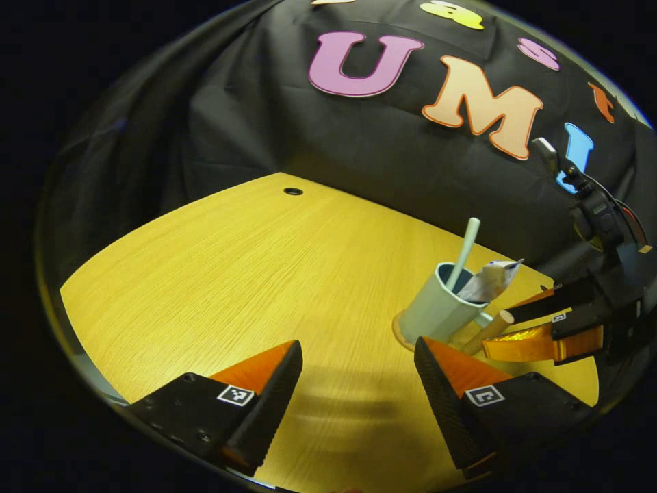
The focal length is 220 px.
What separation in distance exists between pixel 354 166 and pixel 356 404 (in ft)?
2.082

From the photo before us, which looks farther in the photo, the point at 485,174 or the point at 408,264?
the point at 485,174

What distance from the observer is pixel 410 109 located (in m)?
0.455

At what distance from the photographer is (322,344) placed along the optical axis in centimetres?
21.7

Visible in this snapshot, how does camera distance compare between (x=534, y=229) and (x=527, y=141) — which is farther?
(x=534, y=229)

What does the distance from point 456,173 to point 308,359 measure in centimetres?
61.8

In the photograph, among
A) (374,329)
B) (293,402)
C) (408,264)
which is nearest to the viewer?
(293,402)

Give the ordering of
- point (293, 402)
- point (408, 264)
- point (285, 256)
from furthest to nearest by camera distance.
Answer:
point (408, 264) → point (285, 256) → point (293, 402)

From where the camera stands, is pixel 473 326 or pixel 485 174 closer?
pixel 473 326

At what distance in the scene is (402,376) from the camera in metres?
0.191

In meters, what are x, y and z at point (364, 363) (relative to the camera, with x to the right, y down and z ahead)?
(0.034, 0.143, 0.201)

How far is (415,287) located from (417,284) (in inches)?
0.42

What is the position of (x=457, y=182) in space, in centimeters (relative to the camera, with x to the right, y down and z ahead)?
(36.3, -21.5, 52.5)

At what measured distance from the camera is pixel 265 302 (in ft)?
0.824

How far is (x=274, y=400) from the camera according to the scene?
0.266 feet

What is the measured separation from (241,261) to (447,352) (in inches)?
11.23

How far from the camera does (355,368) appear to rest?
195 millimetres

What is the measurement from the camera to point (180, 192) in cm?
60.2

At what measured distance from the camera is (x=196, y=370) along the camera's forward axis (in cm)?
15.0

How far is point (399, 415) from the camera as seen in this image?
14.5 cm

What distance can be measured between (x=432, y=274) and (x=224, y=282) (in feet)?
0.829

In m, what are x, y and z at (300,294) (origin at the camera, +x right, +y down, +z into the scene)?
(-0.037, 0.070, 0.278)

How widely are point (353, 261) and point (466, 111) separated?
554 mm
